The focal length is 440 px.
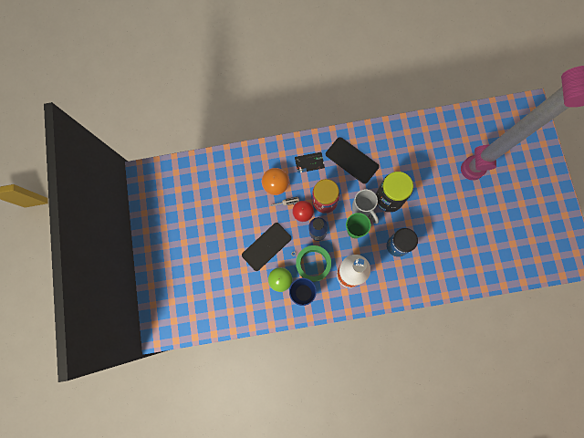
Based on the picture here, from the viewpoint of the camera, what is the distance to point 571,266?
125.0cm

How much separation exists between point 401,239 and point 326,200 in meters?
0.228

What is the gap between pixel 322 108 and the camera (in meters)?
2.284

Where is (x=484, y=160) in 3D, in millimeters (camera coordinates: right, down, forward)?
(526, -161, 1192)

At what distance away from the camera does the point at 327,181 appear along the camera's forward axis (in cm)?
121.1

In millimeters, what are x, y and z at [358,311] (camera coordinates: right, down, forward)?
(191, 267, 1256)

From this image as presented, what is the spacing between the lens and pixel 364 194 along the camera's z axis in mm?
1289

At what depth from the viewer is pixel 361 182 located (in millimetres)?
1324

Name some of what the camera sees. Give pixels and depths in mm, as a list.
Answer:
- bottle (353,271): 1025 mm
- cup (358,225): 1301 mm

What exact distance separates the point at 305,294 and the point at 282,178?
13.59 inches

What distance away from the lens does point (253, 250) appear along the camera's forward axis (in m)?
1.299

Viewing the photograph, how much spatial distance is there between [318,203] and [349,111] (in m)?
1.194

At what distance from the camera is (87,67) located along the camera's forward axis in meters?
2.403

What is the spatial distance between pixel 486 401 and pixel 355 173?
134.2 centimetres

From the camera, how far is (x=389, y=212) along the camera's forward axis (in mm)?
1300

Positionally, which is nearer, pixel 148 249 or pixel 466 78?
pixel 148 249

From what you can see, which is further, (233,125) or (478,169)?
(233,125)

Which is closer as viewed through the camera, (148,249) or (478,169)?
(478,169)
